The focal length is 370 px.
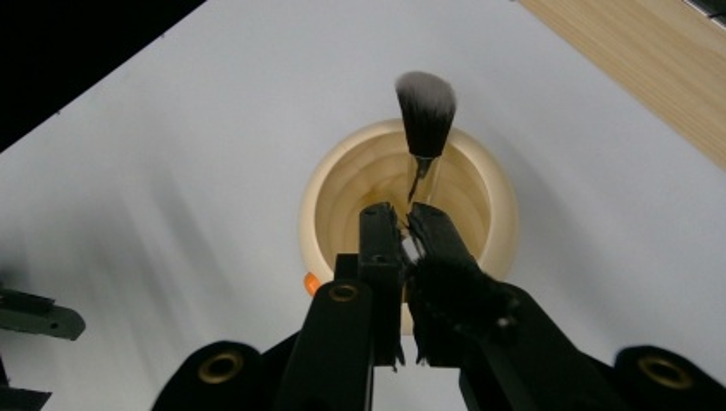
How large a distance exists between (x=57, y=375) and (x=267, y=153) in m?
0.239

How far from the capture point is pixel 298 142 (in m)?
0.299

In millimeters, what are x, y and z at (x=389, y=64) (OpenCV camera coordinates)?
(22, -114, 301)

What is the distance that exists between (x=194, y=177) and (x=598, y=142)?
0.307 meters

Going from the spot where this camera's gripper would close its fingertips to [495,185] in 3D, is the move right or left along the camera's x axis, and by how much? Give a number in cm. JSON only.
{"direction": "right", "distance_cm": 4.9}

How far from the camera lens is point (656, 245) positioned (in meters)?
0.225

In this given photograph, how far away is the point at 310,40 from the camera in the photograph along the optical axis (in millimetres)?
324

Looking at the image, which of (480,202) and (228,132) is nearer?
(480,202)

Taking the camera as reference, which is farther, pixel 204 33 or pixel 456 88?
pixel 204 33

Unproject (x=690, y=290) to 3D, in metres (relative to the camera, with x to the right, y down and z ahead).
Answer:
(0.191, 0.050, 0.215)

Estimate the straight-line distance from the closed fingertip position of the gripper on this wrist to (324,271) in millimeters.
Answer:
61

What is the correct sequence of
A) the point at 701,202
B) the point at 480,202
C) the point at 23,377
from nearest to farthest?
the point at 480,202 → the point at 701,202 → the point at 23,377

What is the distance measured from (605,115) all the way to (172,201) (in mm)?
336

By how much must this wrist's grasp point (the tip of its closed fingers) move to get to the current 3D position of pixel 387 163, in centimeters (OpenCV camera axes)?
(0.5, -3.0, 9.8)

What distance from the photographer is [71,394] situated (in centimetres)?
28.3

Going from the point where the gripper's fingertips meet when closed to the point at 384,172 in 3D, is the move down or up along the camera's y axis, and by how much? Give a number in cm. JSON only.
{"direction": "up", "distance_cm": 2.6}

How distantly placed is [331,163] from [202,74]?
0.759 ft

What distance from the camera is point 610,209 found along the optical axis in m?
0.236

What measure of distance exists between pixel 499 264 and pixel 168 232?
0.858 ft

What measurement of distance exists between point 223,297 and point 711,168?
0.338 meters

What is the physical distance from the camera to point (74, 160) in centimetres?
34.3

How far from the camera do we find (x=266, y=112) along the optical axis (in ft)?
1.030

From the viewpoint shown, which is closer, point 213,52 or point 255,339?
point 255,339

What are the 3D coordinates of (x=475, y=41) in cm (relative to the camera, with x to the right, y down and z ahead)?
(8.8, -12.8, 29.0)

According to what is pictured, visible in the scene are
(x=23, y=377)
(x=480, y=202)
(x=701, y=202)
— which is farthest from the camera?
(x=23, y=377)

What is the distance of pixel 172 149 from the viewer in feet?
1.063

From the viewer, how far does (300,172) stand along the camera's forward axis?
291 mm
